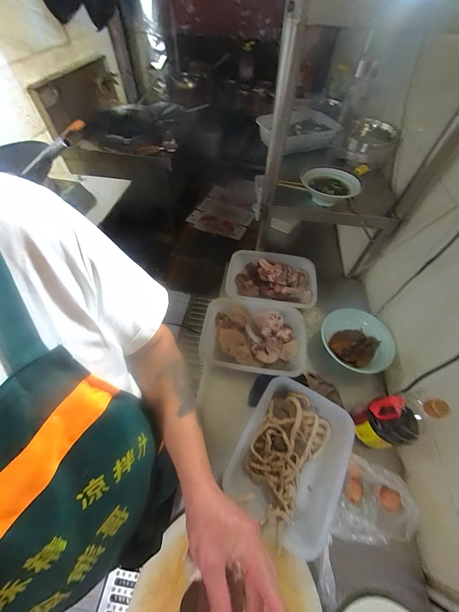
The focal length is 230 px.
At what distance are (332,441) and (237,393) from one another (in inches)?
12.47

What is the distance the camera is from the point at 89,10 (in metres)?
1.570

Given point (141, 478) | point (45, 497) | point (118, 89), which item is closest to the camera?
point (45, 497)

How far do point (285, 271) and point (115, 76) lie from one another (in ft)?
6.584

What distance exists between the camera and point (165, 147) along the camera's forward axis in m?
1.514

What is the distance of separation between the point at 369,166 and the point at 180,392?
1.146 metres

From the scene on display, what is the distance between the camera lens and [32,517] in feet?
0.673

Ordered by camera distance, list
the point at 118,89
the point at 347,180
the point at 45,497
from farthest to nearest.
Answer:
1. the point at 118,89
2. the point at 347,180
3. the point at 45,497

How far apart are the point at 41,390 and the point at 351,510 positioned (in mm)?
689

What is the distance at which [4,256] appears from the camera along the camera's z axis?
0.176 meters

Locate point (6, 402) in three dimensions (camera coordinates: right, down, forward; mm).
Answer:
(-169, 74, 176)

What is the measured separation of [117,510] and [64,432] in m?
0.152

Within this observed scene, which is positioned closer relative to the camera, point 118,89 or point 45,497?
point 45,497

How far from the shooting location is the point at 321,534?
52.2cm

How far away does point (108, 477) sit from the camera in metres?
0.265

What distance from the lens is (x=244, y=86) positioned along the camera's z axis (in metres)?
2.079

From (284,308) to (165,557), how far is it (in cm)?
72.0

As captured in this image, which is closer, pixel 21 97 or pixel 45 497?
pixel 45 497

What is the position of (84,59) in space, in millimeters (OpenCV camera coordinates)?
(-1023, -1733, 1632)

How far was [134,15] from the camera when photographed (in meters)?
1.791

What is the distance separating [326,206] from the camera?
0.812 m

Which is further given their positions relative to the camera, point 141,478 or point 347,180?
point 347,180

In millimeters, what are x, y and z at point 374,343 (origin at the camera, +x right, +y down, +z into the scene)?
(477, 123, 760)
